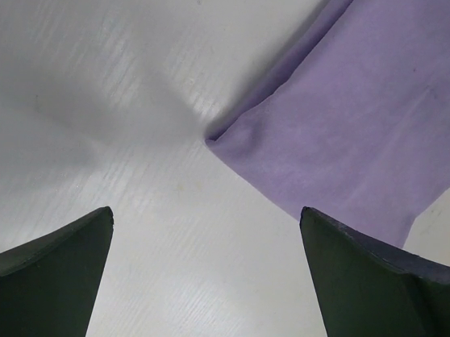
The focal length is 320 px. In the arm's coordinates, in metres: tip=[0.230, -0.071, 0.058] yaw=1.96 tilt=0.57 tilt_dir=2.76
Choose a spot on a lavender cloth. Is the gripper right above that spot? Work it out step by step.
Lavender cloth: pixel (349, 132)
Going straight down, the gripper lands at: (174, 173)
Error right in the picture ~ 0.131 m
Error up in the picture ~ 0.007 m
Picture right, in the arm's axes = (cos(yaw), sin(yaw)) = (cos(1.96), sin(1.96)) = (-0.379, 0.925)
Picture up, in the arm's axes = (-sin(yaw), cos(yaw)) = (-0.925, -0.379)
Move = error right * picture right + error up * picture up = 0.131 * (-0.379, 0.925) + 0.007 * (-0.925, -0.379) = (-0.056, 0.119) m
Target = tip + move = (0.230, -0.071) + (-0.056, 0.119) = (0.174, 0.048) m
Length of the move = sqrt((-0.056)**2 + 0.119**2) = 0.132 m
Lined up (within 0.02 m)? 0.132 >= 0.02, so no
